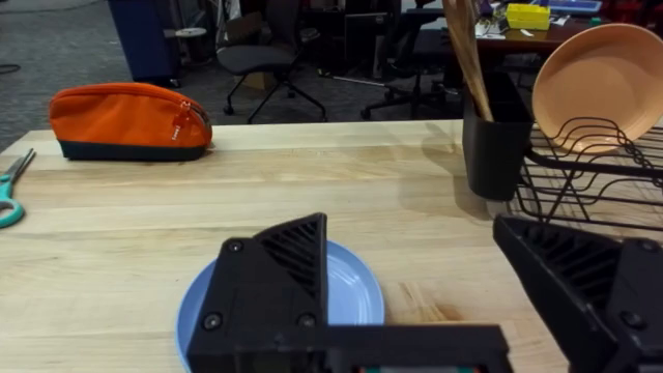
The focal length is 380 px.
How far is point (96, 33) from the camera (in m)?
4.497
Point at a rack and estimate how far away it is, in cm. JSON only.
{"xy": [581, 185], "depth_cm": 49.8}
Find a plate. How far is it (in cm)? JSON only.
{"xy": [355, 302], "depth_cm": 35.5}
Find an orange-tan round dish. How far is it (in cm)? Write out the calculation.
Location: (599, 79)
Edge pixels: (597, 27), (597, 152)
Span in pixels = 152 - 27 = 125 px
Actual span ≈ 17.4 cm
Distance from the camera = focal length * actual span / span in pixels = 380 * 17.4 / 125 = 52.9 cm
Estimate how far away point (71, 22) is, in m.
4.940
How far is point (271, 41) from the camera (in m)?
2.548
